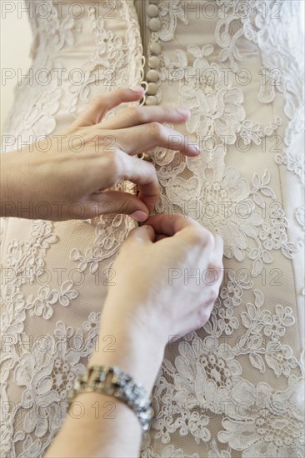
distance camera the silver beaded bracelet at pixel 115,389
1) 34.7 centimeters
2) 53.8 centimeters
3) 22.3 centimeters
Answer: 2)
What depth would a depth sensor at the camera report for pixel 304,20?
1) 72.5 centimeters
2) 170.6 centimeters
3) 111.2 centimeters
Answer: 1)
So how far away from us is pixel 302,19 in this picture?
1) 71.4 centimeters
2) 48.7 centimeters
Answer: 1)
